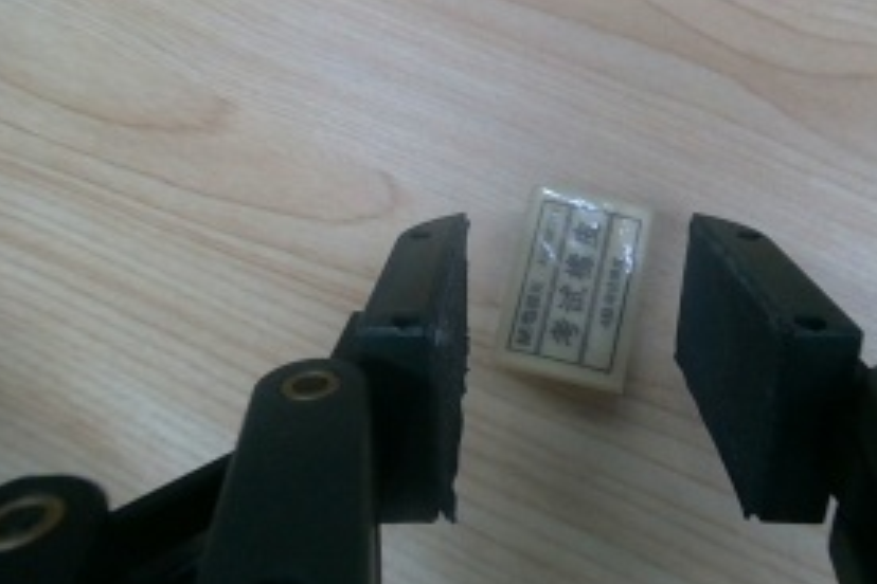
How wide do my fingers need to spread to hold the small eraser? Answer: Around 0.9 in.
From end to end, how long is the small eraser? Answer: Around 1.3 in.
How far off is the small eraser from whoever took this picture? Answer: Around 4.6 in.
